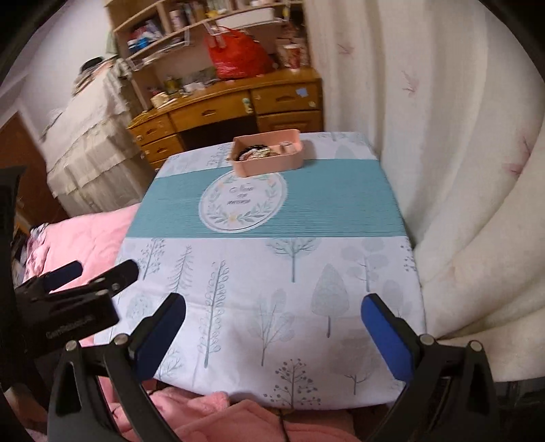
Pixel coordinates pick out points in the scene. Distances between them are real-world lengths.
est. distance the spot at column 151, row 181 to the spot at column 192, row 222:
1237 mm.
measured depth of the spot at column 366, row 397:
200 mm.
the spot at column 271, row 355 camera range:
263 mm.
straight-line distance the spot at column 445, row 289 to the spot at column 317, row 138:
495 mm.
measured depth of the spot at column 151, row 181:
1349 mm.
